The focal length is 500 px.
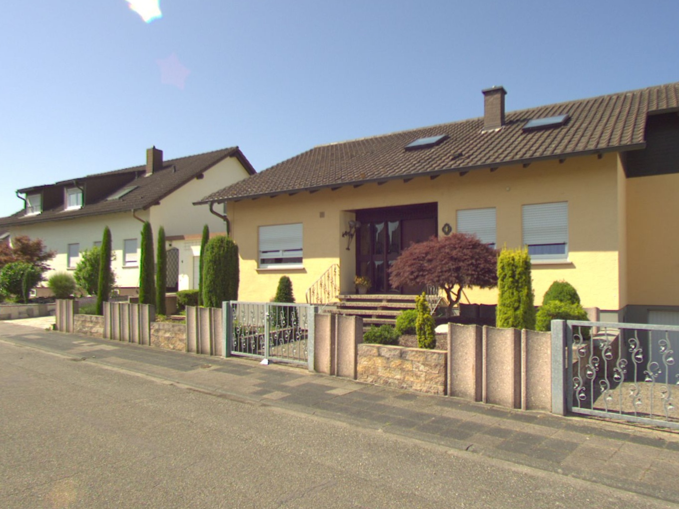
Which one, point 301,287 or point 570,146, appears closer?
point 570,146

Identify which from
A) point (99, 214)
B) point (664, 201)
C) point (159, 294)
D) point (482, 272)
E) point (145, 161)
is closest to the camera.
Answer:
point (482, 272)

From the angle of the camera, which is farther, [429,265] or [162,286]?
[162,286]

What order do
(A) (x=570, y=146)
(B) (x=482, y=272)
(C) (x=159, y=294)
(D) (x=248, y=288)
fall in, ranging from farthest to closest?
1. (C) (x=159, y=294)
2. (D) (x=248, y=288)
3. (A) (x=570, y=146)
4. (B) (x=482, y=272)

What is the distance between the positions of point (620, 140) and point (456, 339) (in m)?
5.22

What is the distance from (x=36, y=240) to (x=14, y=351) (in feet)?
72.7

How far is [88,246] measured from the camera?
2694 cm

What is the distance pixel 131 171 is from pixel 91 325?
19.0m

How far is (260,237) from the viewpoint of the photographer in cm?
1550

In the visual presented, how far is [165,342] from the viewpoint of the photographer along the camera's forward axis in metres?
11.0

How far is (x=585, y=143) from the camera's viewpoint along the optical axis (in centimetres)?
971

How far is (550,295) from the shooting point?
8757 millimetres

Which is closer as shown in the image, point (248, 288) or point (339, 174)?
point (339, 174)

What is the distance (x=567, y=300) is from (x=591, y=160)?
415 cm

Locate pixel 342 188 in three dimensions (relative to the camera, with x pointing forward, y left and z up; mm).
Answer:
(13834, -96, 1785)

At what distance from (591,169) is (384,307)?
544 cm

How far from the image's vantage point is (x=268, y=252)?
15342 millimetres

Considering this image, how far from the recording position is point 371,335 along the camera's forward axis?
791cm

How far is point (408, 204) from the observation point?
44.9ft

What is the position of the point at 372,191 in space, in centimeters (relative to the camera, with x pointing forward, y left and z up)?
(1329, -90, 163)

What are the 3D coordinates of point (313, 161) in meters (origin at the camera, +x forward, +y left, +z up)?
(16.56, 0.84, 2.97)

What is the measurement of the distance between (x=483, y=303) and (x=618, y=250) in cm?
293

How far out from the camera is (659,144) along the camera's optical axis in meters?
12.4
